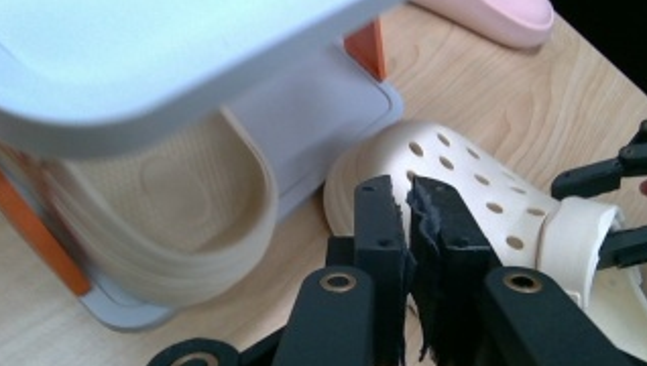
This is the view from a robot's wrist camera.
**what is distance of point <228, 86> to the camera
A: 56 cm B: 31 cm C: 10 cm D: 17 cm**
C

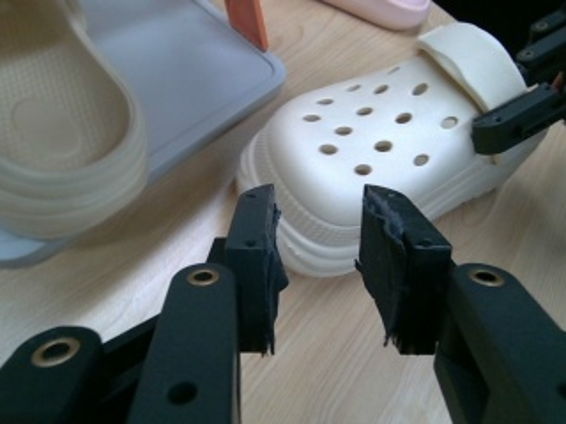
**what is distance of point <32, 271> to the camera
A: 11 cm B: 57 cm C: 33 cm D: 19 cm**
D

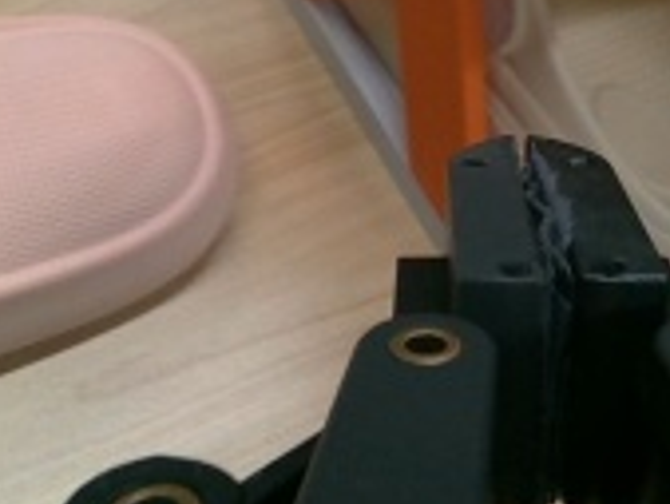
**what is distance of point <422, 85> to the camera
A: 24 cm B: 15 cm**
A

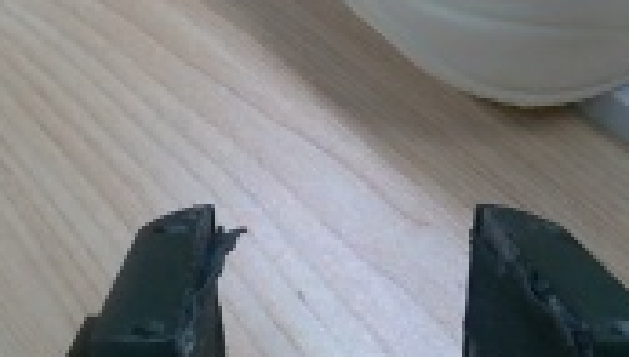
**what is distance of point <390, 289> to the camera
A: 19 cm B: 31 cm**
A

